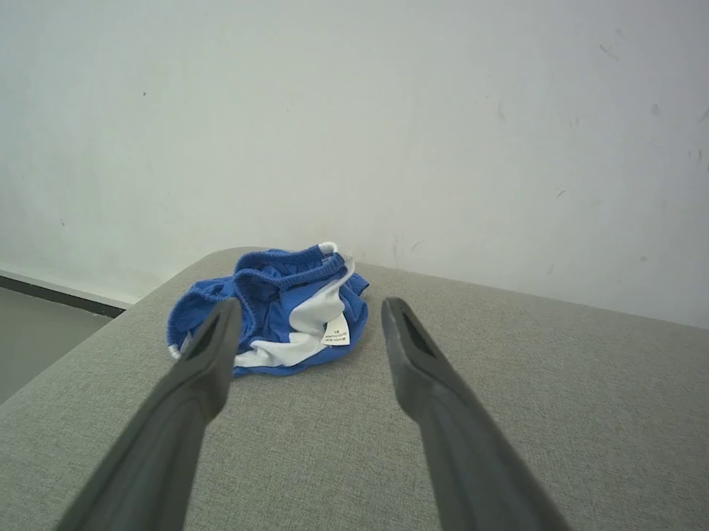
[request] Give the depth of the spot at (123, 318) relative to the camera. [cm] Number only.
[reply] 38.7
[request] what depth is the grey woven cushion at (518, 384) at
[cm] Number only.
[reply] 32.7
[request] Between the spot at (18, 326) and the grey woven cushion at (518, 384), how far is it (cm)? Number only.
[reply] 125.0
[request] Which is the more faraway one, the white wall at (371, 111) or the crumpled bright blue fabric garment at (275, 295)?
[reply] white wall
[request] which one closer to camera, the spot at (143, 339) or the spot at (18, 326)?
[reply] spot at (143, 339)
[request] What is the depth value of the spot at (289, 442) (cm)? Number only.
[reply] 26.2
